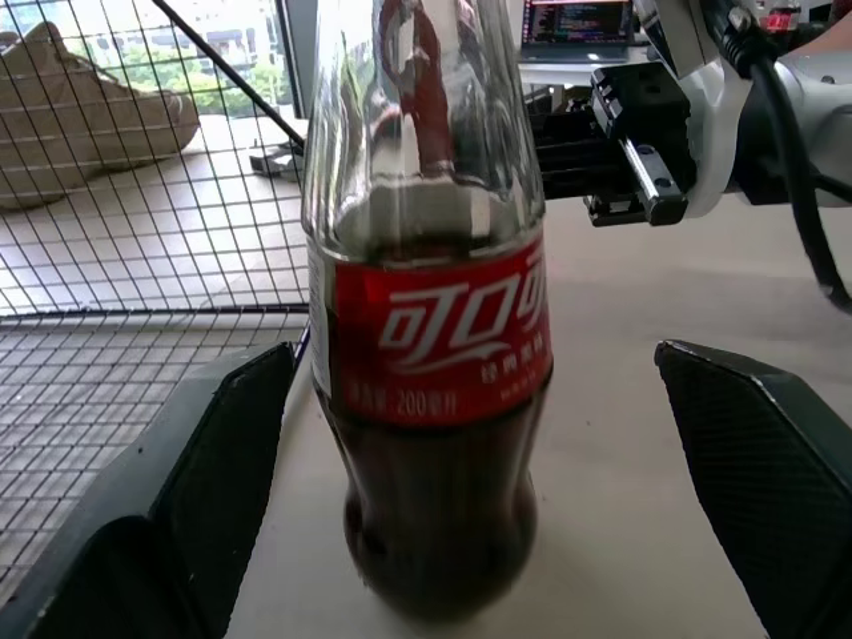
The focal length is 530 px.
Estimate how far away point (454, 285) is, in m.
0.092
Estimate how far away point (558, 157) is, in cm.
20.0
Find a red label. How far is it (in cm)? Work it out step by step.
Position in the image: (442, 346)
Opposite edges: (338, 353), (547, 320)
Apparent size = sqrt((547 - 338)**2 + (353 - 320)**2) = 212 px
Real size ~ 4.2 cm
Distance = focal length * real size / apparent size = 530 * 4.2 / 212 = 10.5 cm
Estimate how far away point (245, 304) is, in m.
0.275
